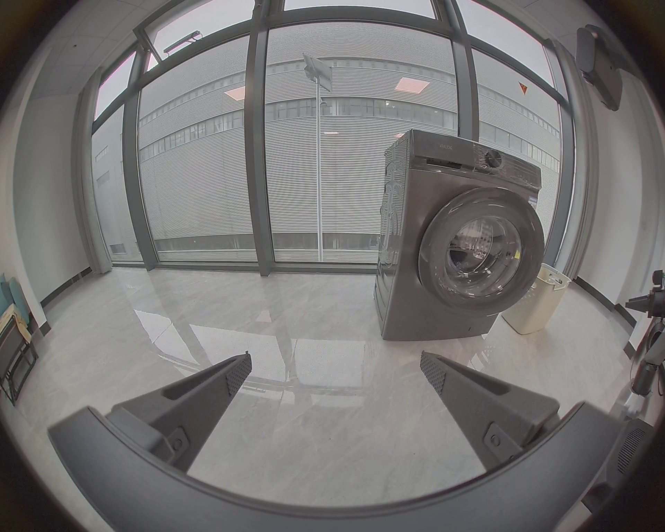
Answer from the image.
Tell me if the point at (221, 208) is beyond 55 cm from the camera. yes
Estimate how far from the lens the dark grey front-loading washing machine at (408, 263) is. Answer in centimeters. approximately 59.3 cm
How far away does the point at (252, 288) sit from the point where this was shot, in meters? approximately 1.188 m
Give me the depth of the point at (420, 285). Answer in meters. approximately 0.625 m
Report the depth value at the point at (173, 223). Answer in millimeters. approximately 1335 mm
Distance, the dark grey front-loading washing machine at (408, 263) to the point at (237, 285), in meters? approximately 1.155 m
